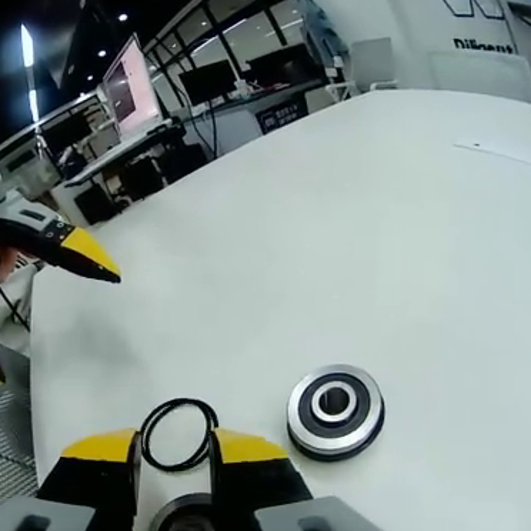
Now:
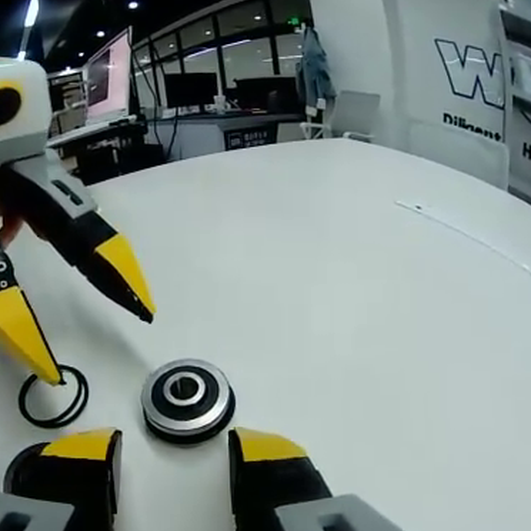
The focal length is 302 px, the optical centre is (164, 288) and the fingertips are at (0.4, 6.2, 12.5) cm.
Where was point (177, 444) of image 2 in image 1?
[329, 462]
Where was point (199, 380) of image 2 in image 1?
[348, 389]
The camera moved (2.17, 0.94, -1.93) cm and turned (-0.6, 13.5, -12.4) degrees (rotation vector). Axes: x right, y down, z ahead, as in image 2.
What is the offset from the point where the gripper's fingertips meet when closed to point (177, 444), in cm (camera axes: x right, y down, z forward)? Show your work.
In image 1: (329, 462)
Lens distortion: too large to triangulate
Depth: about 13.0 cm
Right of the camera: about 0.6 cm
Down from the camera: about 7.4 cm
Offset = (right, down, depth) - fingertips = (0.6, 7.4, 13.0) - (0.4, 6.2, 12.5) = (0.2, 1.2, 0.5) cm
Would the fingertips close on that exact spot? maybe
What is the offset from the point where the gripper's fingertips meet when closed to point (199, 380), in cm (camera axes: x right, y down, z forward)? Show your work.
In image 1: (348, 389)
Lens distortion: too large to triangulate
Depth: about 13.6 cm
Right of the camera: about 1.6 cm
Down from the camera: about 4.3 cm
Offset = (right, down, depth) - fingertips = (1.6, 4.3, 13.6) - (0.4, 6.2, 12.5) = (1.2, -1.9, 1.1) cm
Would the fingertips close on that exact spot? no
